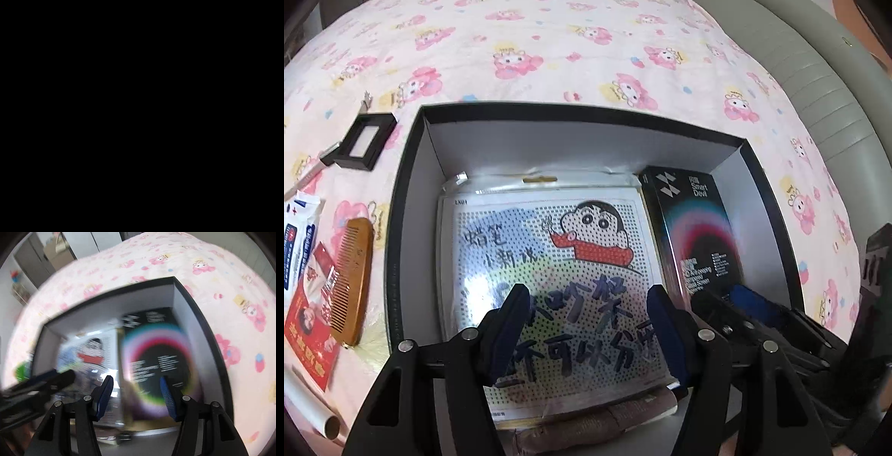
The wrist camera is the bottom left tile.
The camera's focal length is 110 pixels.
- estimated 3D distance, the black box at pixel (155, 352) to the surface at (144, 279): 26.2 cm
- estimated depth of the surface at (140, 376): 15.1 cm
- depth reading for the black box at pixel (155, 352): 16.1 cm
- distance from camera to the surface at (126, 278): 31.4 cm
